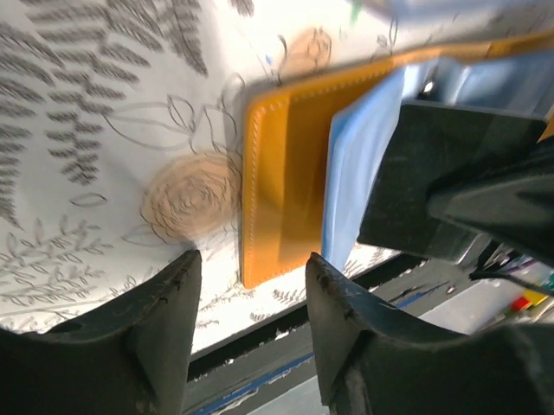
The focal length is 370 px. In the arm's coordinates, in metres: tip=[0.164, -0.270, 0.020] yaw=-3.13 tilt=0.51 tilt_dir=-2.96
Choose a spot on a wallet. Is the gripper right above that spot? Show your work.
Wallet: pixel (291, 112)
Where the gripper would land: (238, 240)
Offset right in the picture ≈ 0.020 m
Offset up in the picture ≈ 0.056 m
Picture right, in the arm's axes = (cos(yaw), sin(yaw)) = (cos(-3.13), sin(-3.13)) = (-1.000, -0.012)
Picture up, in the arm's axes = (-sin(yaw), cos(yaw)) = (0.012, -1.000)
Move = offset right * picture right + offset up * picture up = 0.020 * (-1.000, -0.012) + 0.056 * (0.012, -1.000) = (-0.019, -0.056) m
Goal = tip + move = (0.164, -0.270) + (-0.019, -0.056) = (0.145, -0.326) m
Distance to move = sqrt((-0.019)^2 + (-0.056)^2) = 0.059 m
Lined up (within 0.02 m)? 0.059 >= 0.02, so no
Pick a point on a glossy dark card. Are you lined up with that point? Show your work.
Glossy dark card: pixel (449, 142)
Where the gripper would land: (238, 240)
Offset right in the picture ≈ 0.087 m
Offset up in the picture ≈ 0.032 m
Picture right, in the arm's axes = (cos(yaw), sin(yaw)) = (cos(-3.13), sin(-3.13)) = (-1.000, -0.012)
Picture up, in the arm's axes = (-sin(yaw), cos(yaw)) = (0.012, -1.000)
Move = offset right * picture right + offset up * picture up = 0.087 * (-1.000, -0.012) + 0.032 * (0.012, -1.000) = (-0.087, -0.033) m
Goal = tip + move = (0.164, -0.270) + (-0.087, -0.033) = (0.077, -0.303) m
Distance to move = sqrt((-0.087)^2 + (-0.033)^2) = 0.093 m
Lined up (within 0.02 m)? 0.093 >= 0.02, so no
